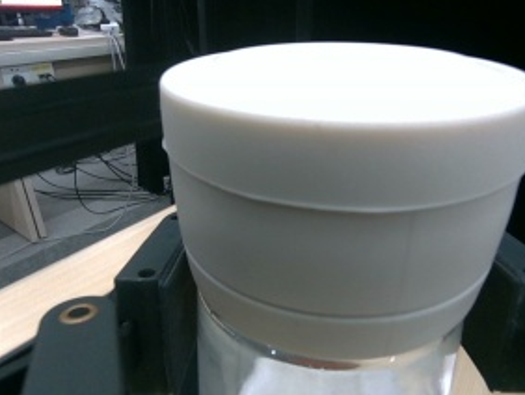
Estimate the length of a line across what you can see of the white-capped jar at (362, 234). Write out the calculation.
Physical size: about 5.2 cm
Edges: (181, 234), (501, 234)
Apparent size = 501 - 181 = 320 px
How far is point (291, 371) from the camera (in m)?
0.066
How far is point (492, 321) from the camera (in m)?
0.079
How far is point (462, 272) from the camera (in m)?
0.062
